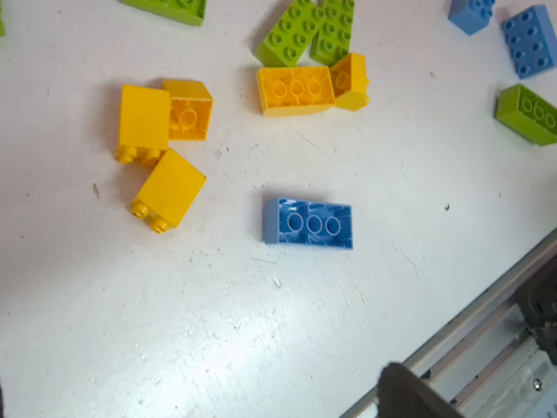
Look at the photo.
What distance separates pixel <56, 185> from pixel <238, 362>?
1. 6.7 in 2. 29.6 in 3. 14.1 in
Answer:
1
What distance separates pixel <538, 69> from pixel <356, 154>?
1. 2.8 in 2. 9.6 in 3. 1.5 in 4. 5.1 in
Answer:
2
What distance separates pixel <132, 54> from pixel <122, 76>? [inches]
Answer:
0.7 in
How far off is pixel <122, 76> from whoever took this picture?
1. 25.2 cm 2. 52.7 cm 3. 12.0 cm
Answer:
1
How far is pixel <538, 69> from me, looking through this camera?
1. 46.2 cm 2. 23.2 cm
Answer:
1
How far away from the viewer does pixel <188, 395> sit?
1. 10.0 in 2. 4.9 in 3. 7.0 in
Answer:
1
